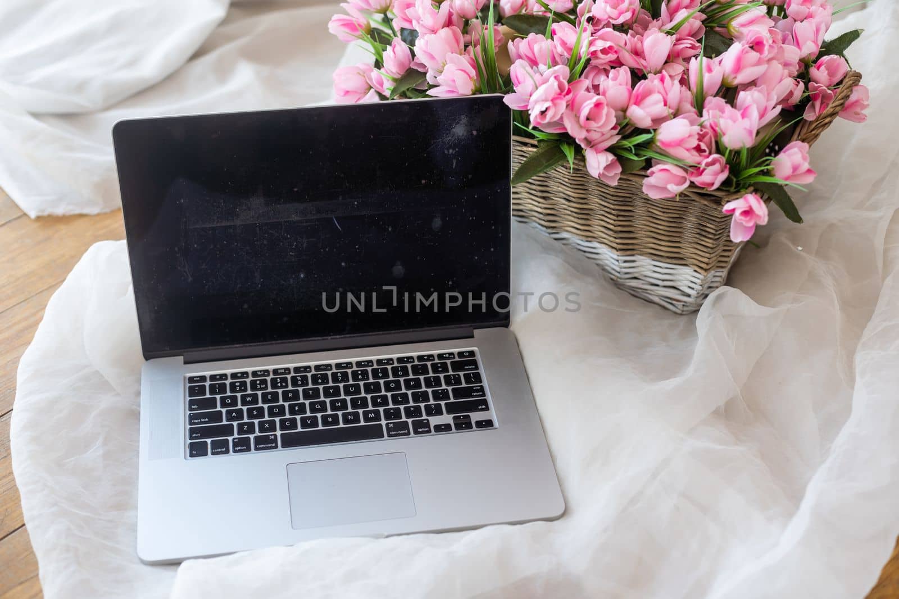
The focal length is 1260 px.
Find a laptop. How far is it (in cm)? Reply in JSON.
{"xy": [328, 325], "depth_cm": 121.1}
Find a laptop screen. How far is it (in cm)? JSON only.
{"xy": [316, 220], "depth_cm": 117.7}
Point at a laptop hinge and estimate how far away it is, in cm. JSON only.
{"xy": [326, 343], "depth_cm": 121.5}
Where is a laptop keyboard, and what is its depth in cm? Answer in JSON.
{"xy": [335, 403], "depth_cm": 116.7}
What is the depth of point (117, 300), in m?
1.231
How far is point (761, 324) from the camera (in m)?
1.177
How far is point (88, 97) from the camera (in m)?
1.542
